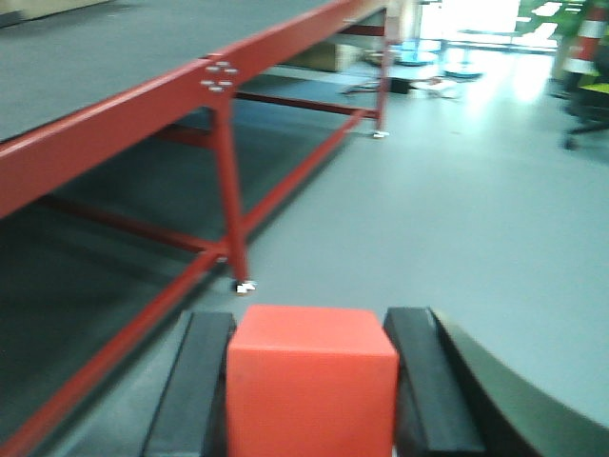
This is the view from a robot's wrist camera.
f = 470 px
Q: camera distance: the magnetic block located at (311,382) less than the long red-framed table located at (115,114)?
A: yes
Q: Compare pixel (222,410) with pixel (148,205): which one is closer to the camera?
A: pixel (222,410)
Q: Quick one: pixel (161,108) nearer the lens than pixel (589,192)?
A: yes
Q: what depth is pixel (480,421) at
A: 83 mm
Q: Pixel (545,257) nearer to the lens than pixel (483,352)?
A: no
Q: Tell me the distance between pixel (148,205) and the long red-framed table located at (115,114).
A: 1264 mm
